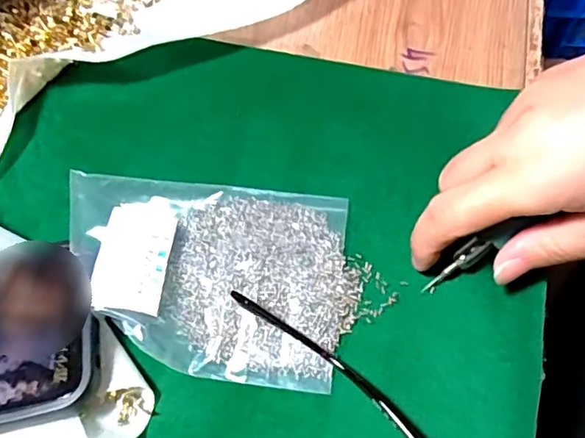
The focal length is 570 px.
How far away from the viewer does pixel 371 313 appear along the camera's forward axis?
259 millimetres

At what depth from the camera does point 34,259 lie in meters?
0.26

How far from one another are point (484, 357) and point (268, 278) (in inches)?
3.98

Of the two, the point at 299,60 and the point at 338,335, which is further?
the point at 299,60

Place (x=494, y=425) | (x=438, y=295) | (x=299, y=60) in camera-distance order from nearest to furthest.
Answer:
(x=494, y=425) < (x=438, y=295) < (x=299, y=60)

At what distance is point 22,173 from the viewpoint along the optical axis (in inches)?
11.88

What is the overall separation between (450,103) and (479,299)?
0.11m

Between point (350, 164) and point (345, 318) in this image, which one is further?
point (350, 164)

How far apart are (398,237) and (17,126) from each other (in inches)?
8.45

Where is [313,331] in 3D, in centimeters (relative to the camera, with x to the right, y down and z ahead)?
(0.9, 5.0, 25.5)

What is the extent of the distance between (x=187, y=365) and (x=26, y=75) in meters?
0.19

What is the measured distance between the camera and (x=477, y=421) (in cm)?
23.7

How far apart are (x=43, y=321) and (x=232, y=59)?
17.6 centimetres

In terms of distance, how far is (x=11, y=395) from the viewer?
0.23m

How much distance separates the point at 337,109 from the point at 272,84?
40mm

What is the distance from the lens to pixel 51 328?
24.2 cm

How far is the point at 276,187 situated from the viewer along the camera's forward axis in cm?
28.7

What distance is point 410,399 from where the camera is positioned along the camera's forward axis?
24.4 centimetres

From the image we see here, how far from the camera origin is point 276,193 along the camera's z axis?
285 mm

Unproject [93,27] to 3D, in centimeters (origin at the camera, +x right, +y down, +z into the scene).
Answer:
(-11.5, -11.1, 33.0)

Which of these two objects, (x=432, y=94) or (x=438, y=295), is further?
(x=432, y=94)

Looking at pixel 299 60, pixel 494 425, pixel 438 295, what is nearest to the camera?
pixel 494 425

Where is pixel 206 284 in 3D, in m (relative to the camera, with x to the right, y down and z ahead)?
(-0.040, 0.031, 0.265)
